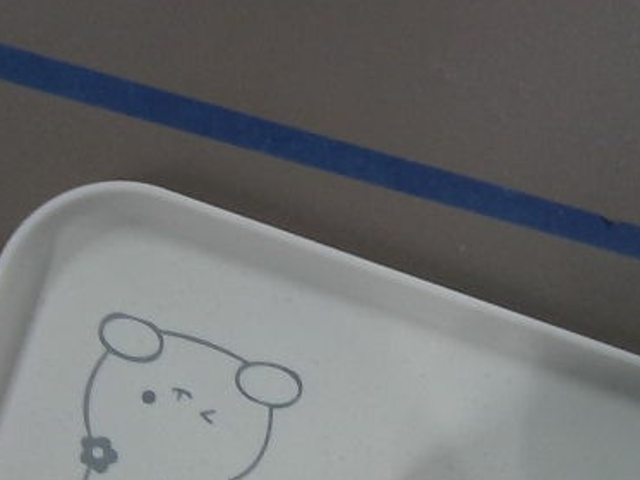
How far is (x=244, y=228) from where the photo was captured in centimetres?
22.3

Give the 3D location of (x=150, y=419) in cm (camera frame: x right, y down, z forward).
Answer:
(-4.8, 5.0, 22.0)

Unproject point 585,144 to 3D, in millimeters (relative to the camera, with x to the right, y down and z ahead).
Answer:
(81, -29, 248)

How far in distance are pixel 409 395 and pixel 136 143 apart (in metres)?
0.107

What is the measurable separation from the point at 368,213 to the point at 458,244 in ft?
0.095

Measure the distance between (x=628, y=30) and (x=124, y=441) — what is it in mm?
195

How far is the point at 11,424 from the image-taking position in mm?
215

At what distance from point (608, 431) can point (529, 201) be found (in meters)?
0.072

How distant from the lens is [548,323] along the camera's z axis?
9.50 inches

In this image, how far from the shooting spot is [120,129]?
0.230 meters

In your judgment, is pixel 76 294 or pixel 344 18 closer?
pixel 76 294

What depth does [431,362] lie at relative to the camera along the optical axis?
0.232 meters

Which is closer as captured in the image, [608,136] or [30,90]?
[30,90]

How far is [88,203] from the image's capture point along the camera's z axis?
21.6cm

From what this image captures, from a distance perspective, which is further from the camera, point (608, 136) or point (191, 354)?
point (608, 136)

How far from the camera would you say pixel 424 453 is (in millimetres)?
230

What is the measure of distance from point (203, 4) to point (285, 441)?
129 millimetres

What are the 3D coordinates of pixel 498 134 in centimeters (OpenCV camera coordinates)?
(5.4, -3.2, 24.4)

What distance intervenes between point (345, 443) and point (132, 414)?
61 mm

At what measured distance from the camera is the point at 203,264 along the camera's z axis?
0.738 ft

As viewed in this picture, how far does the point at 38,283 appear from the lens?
21.7 centimetres
